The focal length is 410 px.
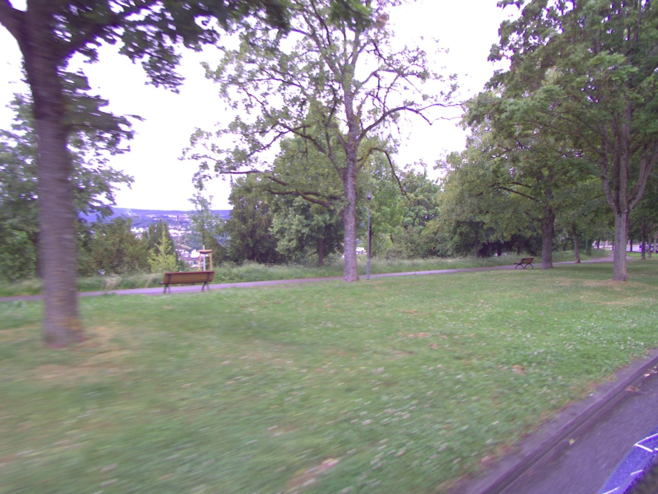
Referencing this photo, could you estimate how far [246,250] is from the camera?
107 feet

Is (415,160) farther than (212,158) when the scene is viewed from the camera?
Yes

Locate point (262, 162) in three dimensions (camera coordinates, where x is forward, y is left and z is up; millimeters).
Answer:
(13886, 2266, 2774)

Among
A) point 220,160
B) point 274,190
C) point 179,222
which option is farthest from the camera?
point 179,222

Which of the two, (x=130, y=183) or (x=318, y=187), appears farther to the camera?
(x=130, y=183)

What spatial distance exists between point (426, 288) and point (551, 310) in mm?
3890

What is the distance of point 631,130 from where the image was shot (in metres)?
13.0

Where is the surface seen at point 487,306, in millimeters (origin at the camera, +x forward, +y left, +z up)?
(8539, -3277, -1177)

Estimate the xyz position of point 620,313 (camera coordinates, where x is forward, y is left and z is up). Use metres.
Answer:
(7.76, -5.42, -1.18)

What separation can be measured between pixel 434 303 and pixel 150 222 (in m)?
40.1

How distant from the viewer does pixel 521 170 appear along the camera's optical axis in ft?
46.5

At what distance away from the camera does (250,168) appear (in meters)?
14.7

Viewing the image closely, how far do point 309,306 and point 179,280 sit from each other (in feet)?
24.9

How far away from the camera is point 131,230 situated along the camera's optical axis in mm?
38142

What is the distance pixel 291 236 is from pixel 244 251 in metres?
8.83

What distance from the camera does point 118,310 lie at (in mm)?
7485

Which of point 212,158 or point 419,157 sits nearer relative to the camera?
point 212,158

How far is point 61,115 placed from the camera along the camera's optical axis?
4.18 meters

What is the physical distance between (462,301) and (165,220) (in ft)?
131

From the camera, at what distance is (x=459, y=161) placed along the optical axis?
2383 cm

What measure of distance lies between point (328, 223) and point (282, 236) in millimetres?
3315

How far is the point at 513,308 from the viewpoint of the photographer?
819 centimetres

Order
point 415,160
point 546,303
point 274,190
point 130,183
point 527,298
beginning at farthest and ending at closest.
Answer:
point 130,183 → point 415,160 → point 274,190 → point 527,298 → point 546,303
